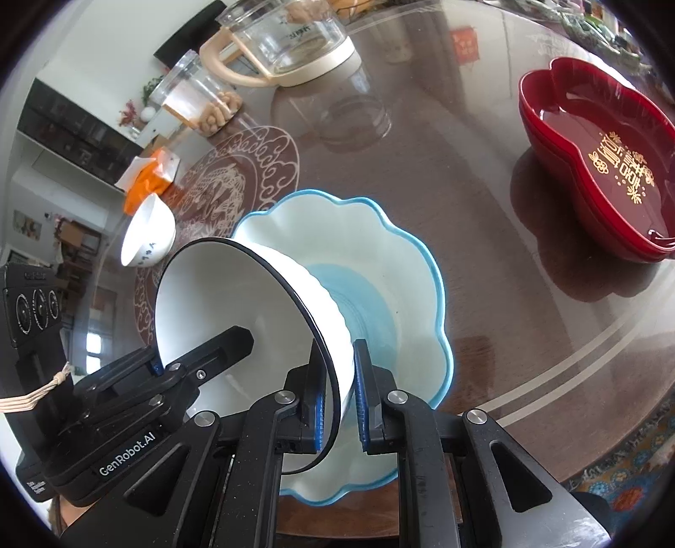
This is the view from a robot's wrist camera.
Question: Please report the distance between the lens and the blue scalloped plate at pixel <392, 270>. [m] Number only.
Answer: 0.129

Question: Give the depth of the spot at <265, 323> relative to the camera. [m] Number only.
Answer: 0.141

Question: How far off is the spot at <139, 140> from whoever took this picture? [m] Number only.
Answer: 2.085

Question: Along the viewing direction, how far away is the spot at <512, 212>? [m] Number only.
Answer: 0.142

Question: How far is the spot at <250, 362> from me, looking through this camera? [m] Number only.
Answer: 0.149

